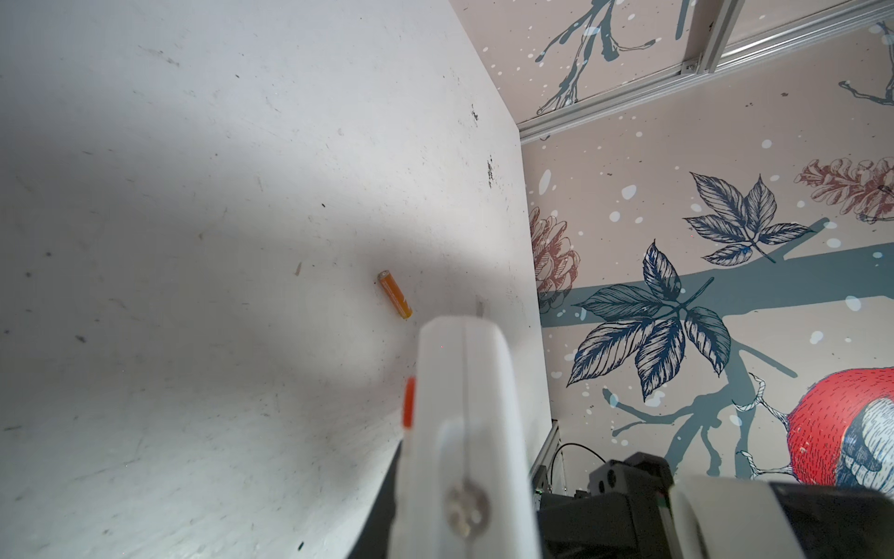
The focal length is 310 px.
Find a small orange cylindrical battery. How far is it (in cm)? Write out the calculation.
Pixel: (386, 280)
Endpoints: (381, 272), (409, 317)
Span in the image = √((409 − 381)² + (317 − 272)²) = 53 px
True span ≈ 4.4 cm
Distance from the camera = focal length × true span ÷ span in the image = 310 × 4.4 ÷ 53 = 25.7 cm
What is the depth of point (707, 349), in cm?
65.2
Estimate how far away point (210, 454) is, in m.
0.14
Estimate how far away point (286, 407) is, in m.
0.17
